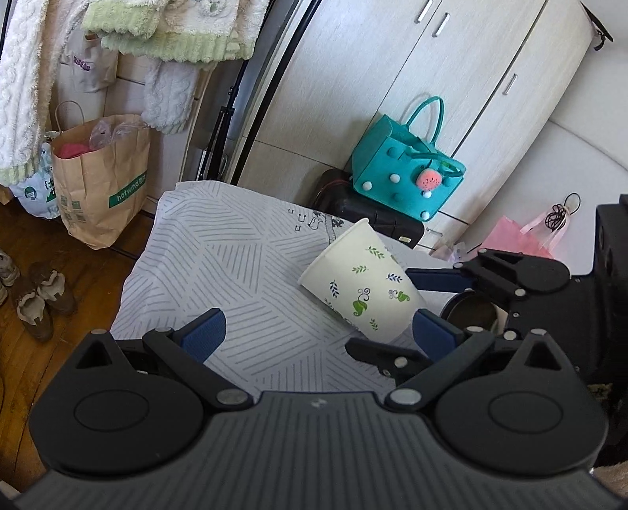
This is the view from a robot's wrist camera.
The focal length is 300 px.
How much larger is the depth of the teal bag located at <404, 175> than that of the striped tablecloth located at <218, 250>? ~53.3cm
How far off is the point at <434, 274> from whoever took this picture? ~20.5cm
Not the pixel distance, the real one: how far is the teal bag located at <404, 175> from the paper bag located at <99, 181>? ~81.1cm
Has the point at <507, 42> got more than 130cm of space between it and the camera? no
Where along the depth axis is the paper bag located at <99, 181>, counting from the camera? ~59.8cm
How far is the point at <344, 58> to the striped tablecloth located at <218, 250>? ~72.5cm
